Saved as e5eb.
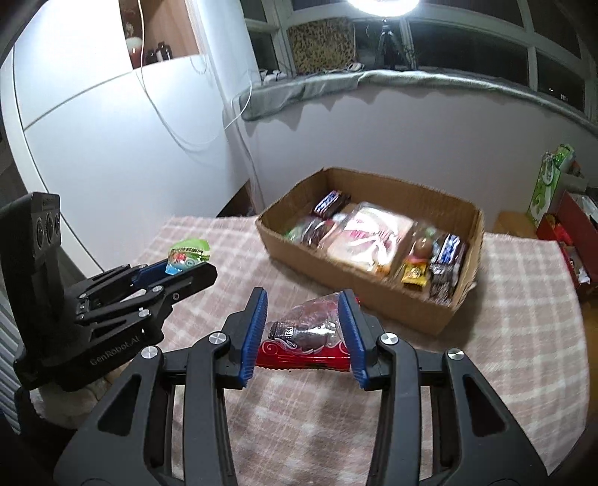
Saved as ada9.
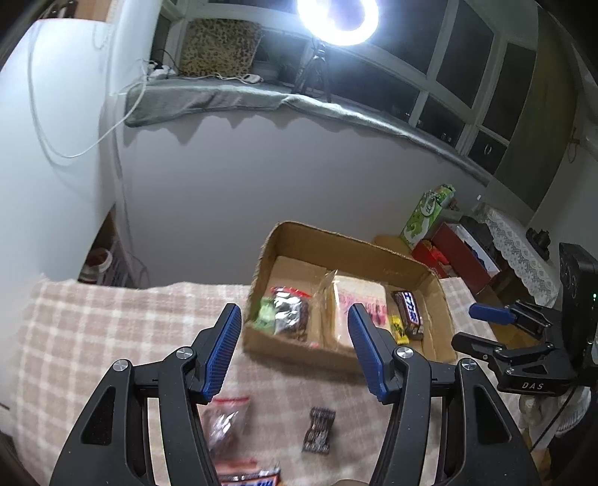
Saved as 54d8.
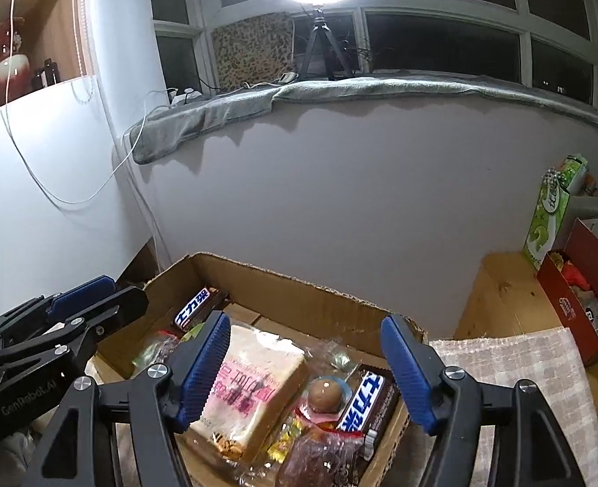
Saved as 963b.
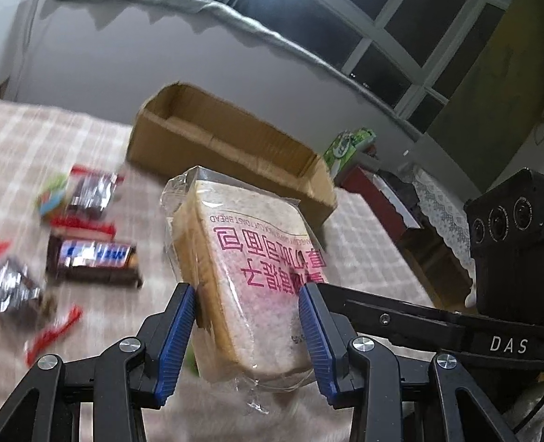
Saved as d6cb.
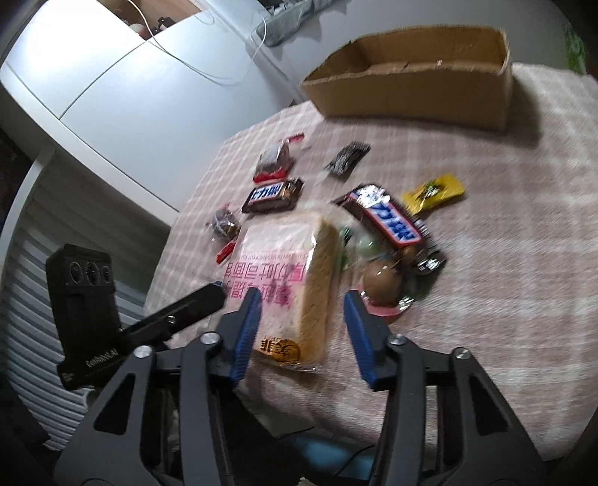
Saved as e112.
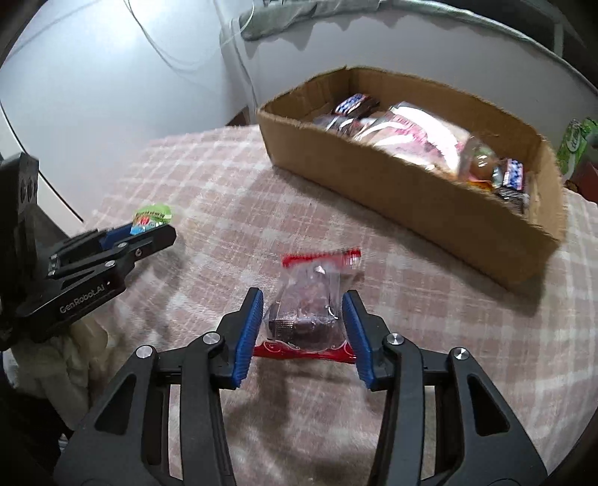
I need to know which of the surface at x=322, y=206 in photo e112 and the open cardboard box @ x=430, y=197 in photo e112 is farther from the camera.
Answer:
The surface at x=322, y=206 in photo e112.
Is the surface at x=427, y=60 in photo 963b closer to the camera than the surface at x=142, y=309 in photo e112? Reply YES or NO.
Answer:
NO.
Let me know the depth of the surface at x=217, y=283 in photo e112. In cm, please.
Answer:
Roughly 16.5 centimetres.
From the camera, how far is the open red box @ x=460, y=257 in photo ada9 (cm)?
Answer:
Roughly 73.0 centimetres.
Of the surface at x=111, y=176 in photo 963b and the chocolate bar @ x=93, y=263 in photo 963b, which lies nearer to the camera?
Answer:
The chocolate bar @ x=93, y=263 in photo 963b.
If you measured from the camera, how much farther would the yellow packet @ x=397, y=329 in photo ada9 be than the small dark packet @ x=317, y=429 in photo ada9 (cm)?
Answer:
Roughly 10.0 centimetres.
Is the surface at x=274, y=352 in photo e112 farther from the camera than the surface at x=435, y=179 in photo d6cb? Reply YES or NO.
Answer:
NO.
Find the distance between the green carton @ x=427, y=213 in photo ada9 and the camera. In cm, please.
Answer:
Roughly 82.8 centimetres.
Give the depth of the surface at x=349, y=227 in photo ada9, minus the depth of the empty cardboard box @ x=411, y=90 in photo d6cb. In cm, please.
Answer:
69.1 centimetres.
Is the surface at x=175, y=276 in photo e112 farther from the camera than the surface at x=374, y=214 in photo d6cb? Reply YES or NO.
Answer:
YES.
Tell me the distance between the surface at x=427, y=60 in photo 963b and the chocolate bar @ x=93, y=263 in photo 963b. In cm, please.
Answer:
Roughly 249.2 centimetres.
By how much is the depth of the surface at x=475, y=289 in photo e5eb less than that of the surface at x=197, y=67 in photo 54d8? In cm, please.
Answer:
83.9 centimetres.
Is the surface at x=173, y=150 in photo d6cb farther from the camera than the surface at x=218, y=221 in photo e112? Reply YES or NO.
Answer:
YES.
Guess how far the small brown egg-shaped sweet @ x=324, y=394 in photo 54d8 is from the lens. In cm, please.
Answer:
Roughly 18.2 centimetres.
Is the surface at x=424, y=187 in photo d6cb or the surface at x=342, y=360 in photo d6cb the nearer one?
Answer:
The surface at x=342, y=360 in photo d6cb.
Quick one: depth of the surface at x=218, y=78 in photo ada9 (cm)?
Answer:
Roughly 65.9 centimetres.
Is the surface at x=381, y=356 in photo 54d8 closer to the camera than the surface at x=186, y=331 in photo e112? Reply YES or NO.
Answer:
NO.
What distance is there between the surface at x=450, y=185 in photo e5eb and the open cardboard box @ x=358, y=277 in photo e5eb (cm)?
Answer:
Roughly 64.4 centimetres.
